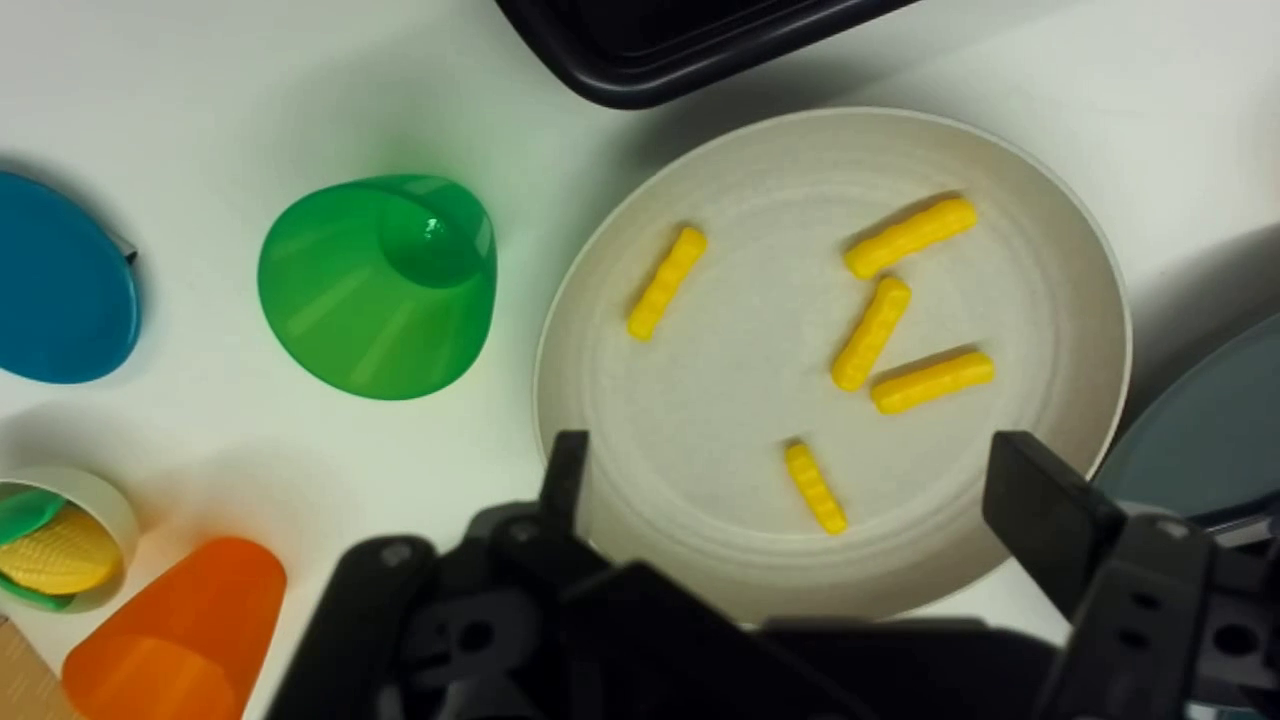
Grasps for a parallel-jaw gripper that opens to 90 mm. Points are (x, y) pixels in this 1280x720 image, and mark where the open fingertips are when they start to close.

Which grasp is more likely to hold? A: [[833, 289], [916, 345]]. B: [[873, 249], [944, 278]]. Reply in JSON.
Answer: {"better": "A", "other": "misses"}

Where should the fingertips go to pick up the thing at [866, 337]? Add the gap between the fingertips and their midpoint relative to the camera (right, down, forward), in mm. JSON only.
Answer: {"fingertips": [[834, 316], [901, 344]], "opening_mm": 35, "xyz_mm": [101, -14, 328]}

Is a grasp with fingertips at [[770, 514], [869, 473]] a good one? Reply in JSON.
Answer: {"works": true}

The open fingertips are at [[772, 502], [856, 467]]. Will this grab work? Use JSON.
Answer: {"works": true}

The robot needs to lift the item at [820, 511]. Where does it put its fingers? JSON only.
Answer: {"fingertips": [[782, 499], [846, 471]]}

